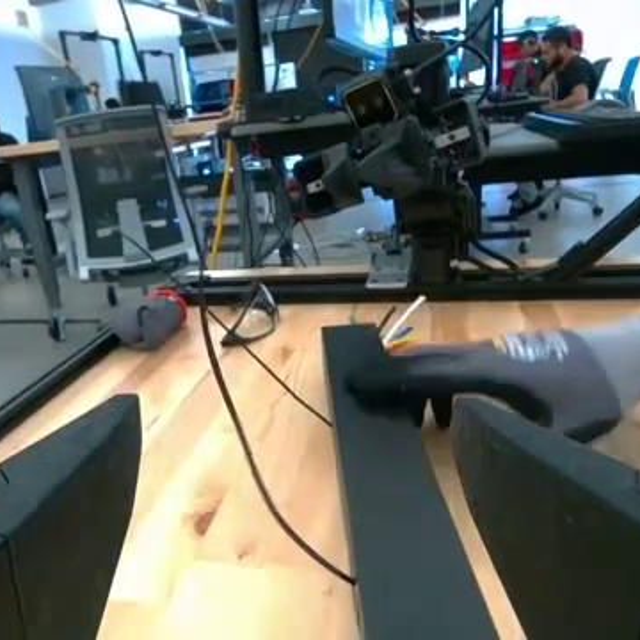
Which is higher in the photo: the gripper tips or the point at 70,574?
the gripper tips
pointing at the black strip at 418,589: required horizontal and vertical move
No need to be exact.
right: 51 mm, then down: 112 mm
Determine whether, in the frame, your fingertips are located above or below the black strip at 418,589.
above
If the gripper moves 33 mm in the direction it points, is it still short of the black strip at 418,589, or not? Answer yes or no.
yes
